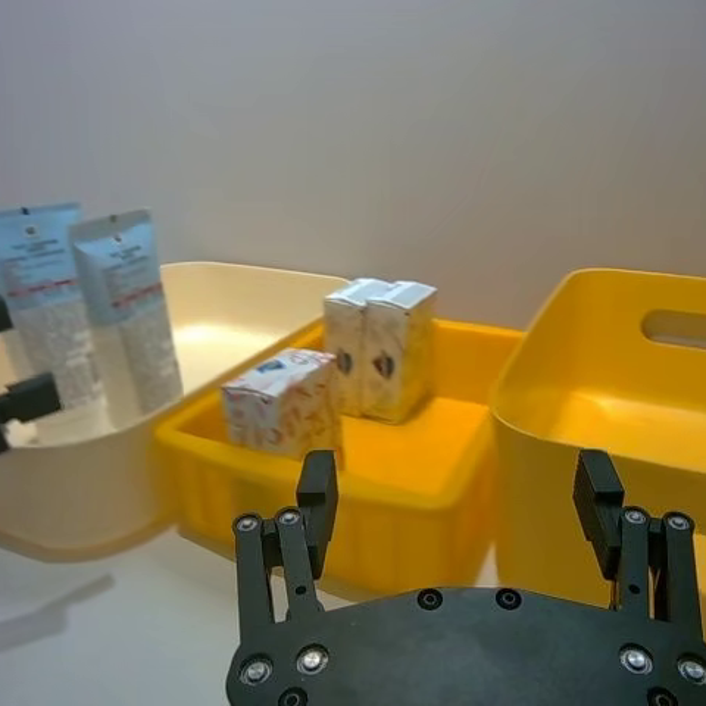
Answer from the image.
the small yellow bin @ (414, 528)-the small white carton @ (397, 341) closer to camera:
the small yellow bin
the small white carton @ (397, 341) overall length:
11.0 cm
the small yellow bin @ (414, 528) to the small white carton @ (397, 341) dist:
18.3 cm
